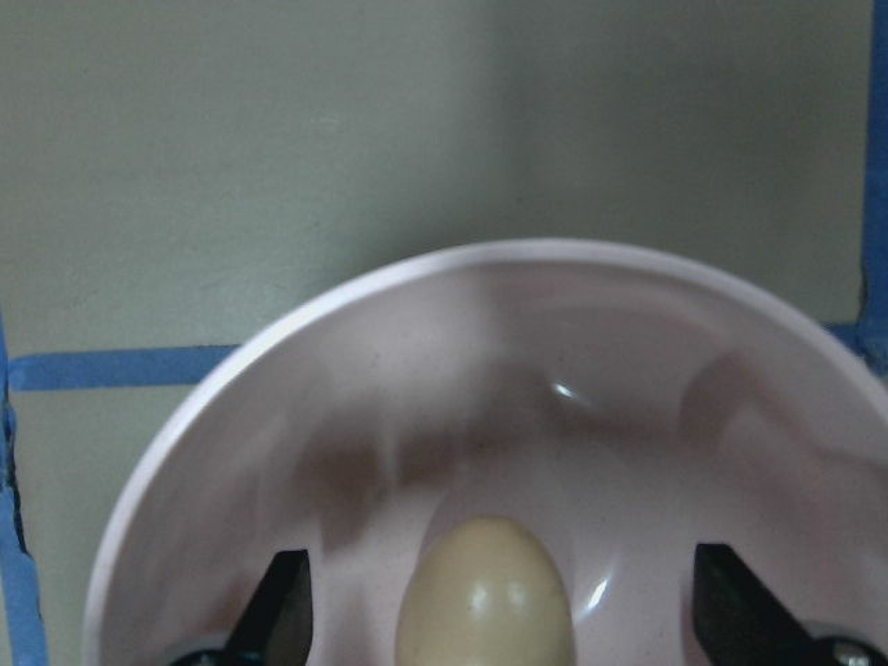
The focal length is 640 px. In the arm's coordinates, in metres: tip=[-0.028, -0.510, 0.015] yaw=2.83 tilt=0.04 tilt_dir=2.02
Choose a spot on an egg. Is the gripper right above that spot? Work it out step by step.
Egg: pixel (486, 597)
Where the gripper would land: (497, 565)
Offset right in the picture ≈ -0.004 m
Offset up in the picture ≈ 0.000 m
Picture right, in the arm's axes = (cos(yaw), sin(yaw)) = (cos(2.83), sin(2.83)) = (-0.952, 0.307)
Picture up, in the arm's axes = (-sin(yaw), cos(yaw)) = (-0.307, -0.952)
Move = offset right × picture right + offset up × picture up = -0.004 × (-0.952, 0.307) + 0.000 × (-0.307, -0.952) = (0.004, -0.001) m
Goal = tip + move = (-0.028, -0.510) + (0.004, -0.001) = (-0.024, -0.511) m
Length of the move = √(0.004² + (-0.001)²) = 0.004 m
Lined up (within 0.02 m)? 0.004 < 0.02, so yes
